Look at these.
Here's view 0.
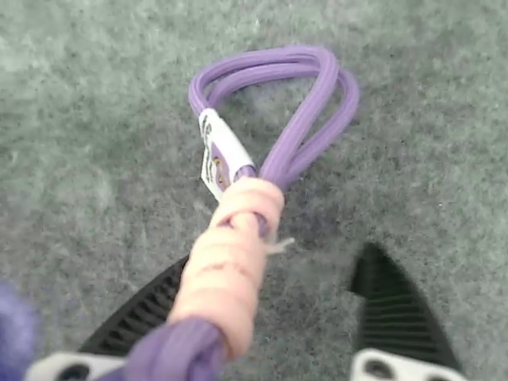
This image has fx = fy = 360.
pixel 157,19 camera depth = 146 mm
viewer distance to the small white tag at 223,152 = 110 mm
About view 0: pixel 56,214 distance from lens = 135 mm
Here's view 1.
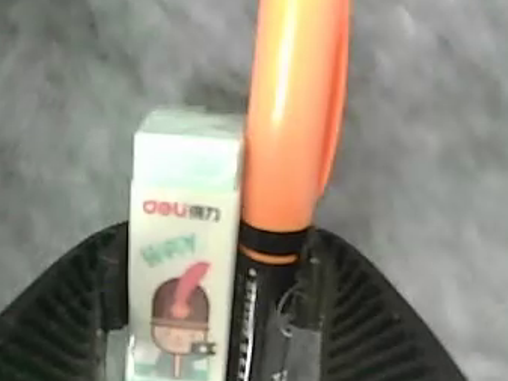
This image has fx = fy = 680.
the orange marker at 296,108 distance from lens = 107 mm
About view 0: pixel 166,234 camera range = 136 mm
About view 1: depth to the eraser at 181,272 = 112 mm
